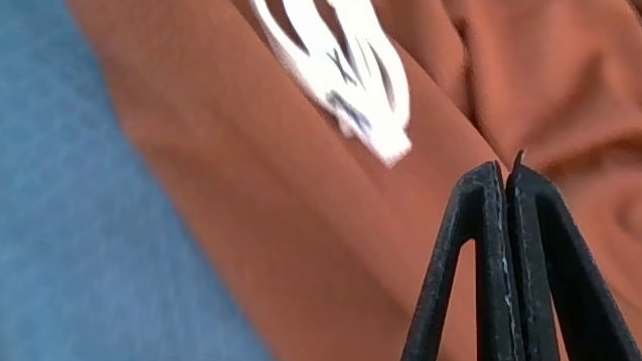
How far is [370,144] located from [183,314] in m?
0.08

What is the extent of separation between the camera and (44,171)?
212mm

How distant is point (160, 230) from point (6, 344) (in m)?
0.05

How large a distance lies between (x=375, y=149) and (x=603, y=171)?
0.10m

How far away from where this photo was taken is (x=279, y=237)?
215mm

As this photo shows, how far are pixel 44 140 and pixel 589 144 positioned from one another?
0.19 m

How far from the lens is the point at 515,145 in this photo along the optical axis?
0.802 ft

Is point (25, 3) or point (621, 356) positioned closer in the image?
point (621, 356)

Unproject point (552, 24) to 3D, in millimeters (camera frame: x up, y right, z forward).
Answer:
(63, 93, 253)

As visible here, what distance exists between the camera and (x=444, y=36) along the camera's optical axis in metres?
0.24

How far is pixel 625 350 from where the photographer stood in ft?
0.27

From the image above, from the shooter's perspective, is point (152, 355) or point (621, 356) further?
point (152, 355)

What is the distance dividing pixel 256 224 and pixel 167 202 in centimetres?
2.8

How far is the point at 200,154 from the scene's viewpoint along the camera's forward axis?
211 mm

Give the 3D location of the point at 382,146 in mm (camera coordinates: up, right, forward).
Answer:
(11, 21, 217)

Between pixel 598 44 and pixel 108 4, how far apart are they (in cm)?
18.4

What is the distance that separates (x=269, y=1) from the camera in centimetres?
21.0

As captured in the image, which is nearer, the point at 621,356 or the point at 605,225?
the point at 621,356

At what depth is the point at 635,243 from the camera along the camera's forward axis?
258 mm

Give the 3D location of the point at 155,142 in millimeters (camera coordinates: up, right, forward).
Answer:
(11, -49, 213)

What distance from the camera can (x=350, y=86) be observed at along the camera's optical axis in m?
0.21
